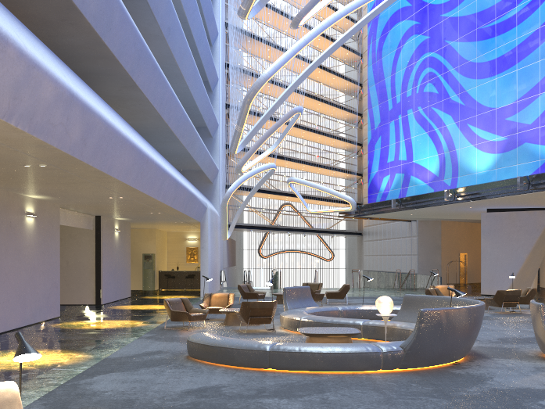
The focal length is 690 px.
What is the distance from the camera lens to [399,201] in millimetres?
34526

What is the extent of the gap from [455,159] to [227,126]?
16.9 meters

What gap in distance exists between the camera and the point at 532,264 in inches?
1281

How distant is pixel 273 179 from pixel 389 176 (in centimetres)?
1198

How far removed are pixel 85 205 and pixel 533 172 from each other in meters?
17.1

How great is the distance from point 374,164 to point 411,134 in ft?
14.7

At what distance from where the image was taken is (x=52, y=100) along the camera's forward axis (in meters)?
9.57

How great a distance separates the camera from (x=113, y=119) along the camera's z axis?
1346 cm

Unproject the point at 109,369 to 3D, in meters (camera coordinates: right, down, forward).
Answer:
(-2.61, 2.64, 10.88)

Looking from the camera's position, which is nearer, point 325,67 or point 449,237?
point 449,237

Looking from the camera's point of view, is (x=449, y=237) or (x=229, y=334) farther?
(x=449, y=237)

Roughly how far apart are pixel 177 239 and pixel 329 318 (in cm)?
2869

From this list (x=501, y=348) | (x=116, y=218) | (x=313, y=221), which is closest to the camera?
(x=501, y=348)

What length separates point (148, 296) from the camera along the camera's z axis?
32.0 m

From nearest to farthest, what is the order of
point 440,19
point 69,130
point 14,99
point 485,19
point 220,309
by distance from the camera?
1. point 14,99
2. point 69,130
3. point 220,309
4. point 485,19
5. point 440,19

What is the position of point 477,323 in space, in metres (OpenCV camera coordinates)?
(3.47, 2.02, 11.73)

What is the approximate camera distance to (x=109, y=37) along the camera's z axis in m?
13.9

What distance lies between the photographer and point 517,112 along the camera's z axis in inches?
1126

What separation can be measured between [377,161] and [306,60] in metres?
15.9

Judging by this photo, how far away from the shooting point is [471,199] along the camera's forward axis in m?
30.0

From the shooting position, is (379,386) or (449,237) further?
(449,237)

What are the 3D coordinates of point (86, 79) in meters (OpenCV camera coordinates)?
(-5.14, -3.44, 19.33)

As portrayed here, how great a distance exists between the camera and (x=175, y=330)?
16.9 metres
